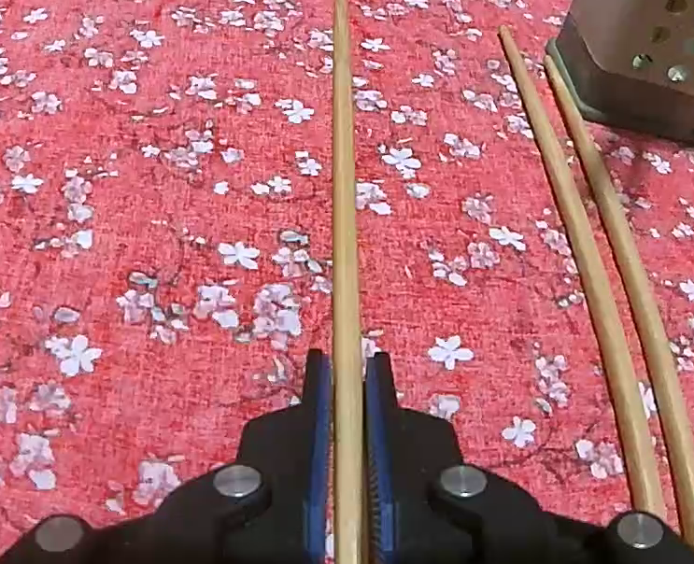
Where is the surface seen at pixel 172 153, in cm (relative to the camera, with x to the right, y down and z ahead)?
(-5.3, -3.8, 16.6)

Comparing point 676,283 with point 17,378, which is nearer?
point 17,378

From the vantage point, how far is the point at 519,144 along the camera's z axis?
195 mm

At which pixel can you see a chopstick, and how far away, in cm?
(344, 184), 16.6 cm

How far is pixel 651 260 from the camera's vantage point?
0.172 meters

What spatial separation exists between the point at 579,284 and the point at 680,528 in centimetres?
7.8

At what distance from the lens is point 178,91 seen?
183mm

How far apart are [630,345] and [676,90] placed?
0.118 metres

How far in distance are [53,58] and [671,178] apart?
0.803 feet

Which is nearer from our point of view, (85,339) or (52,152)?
(85,339)

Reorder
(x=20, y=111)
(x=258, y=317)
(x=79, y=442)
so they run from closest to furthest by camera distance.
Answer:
1. (x=79, y=442)
2. (x=258, y=317)
3. (x=20, y=111)

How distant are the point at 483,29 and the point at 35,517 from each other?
248 mm

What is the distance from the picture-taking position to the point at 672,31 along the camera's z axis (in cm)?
17.4

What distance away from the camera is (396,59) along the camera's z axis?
212 millimetres

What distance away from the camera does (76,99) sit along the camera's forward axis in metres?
0.173

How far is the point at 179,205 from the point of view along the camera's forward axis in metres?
0.155

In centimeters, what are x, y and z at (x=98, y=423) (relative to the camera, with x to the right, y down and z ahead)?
(-5.5, 3.2, 11.7)

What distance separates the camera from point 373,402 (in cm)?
10.3
